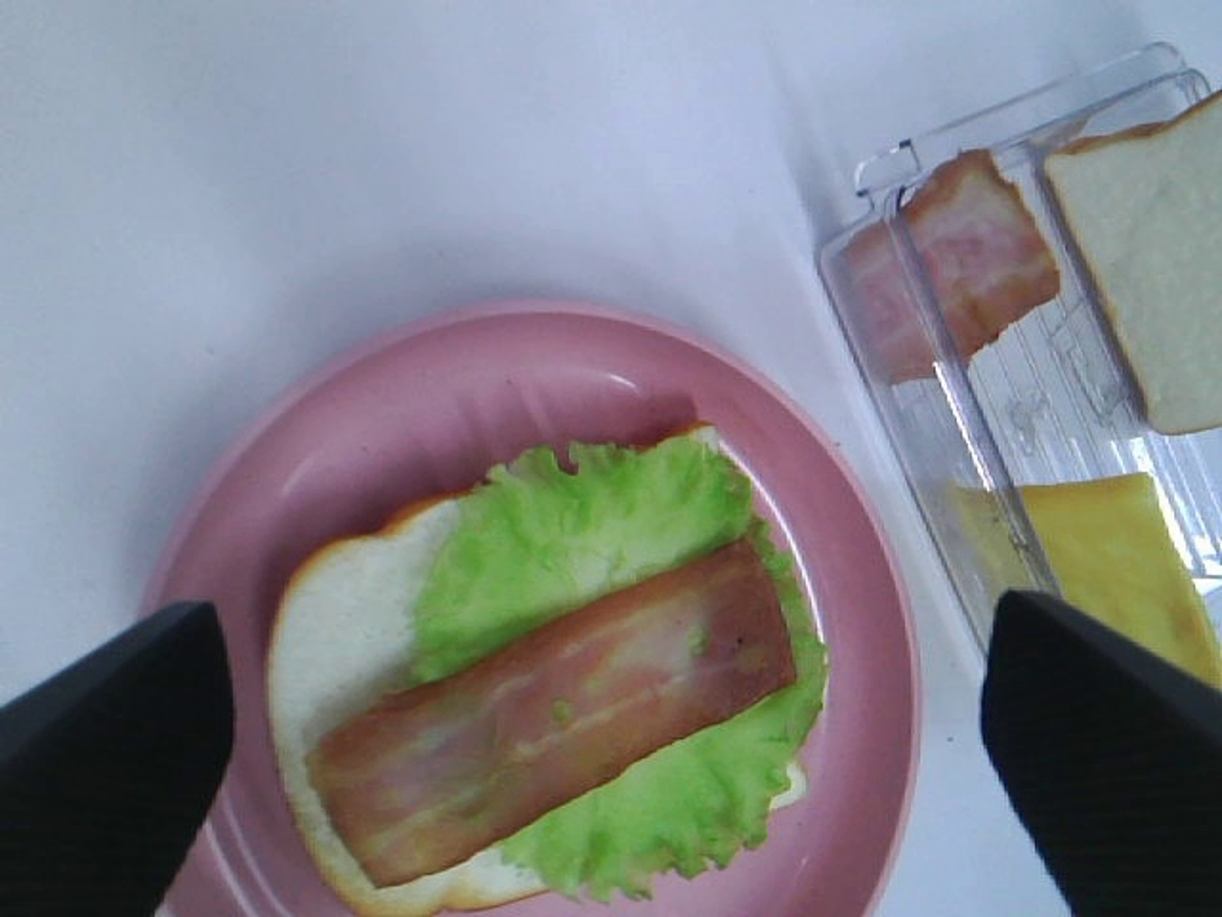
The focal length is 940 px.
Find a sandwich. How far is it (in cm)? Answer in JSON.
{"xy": [468, 768], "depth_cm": 22.5}
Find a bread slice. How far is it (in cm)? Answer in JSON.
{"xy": [1138, 191], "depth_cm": 31.1}
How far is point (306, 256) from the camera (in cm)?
25.6
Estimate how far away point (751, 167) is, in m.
0.304
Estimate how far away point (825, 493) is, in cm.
27.4
